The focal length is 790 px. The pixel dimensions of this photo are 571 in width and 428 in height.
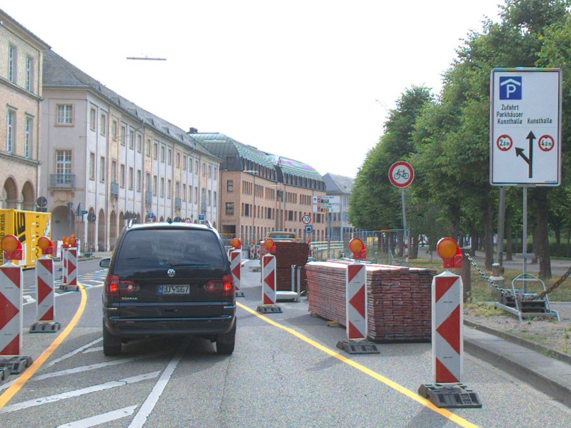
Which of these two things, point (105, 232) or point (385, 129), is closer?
point (385, 129)

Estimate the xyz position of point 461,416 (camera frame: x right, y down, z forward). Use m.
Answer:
(1.58, 1.73, 6.96)

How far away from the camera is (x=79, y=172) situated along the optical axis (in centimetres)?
6652

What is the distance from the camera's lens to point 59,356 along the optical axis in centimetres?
1016

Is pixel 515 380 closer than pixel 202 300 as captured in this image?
Yes

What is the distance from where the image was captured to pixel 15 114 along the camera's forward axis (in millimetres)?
50096

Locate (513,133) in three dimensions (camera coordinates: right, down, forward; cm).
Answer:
(412, -138, 1414)

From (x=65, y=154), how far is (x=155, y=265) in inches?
2342

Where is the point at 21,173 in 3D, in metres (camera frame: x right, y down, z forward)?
(-16.64, -2.44, 50.75)

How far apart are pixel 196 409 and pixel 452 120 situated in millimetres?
28704

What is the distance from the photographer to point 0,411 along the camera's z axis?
281 inches

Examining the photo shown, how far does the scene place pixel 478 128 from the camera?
27357mm

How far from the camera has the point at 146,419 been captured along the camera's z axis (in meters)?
6.86

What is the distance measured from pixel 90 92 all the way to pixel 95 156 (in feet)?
18.2

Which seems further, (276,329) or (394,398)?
(276,329)

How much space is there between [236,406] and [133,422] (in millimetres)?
1075

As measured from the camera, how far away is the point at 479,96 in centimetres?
2844

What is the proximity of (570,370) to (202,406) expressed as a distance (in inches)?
155

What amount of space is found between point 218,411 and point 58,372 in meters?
2.79

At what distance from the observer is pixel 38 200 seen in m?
53.9

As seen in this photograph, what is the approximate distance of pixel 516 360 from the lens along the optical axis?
9197 millimetres

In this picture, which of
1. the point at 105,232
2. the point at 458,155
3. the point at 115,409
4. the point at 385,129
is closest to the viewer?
the point at 115,409

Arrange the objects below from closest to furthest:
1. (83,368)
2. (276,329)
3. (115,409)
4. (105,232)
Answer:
(115,409)
(83,368)
(276,329)
(105,232)
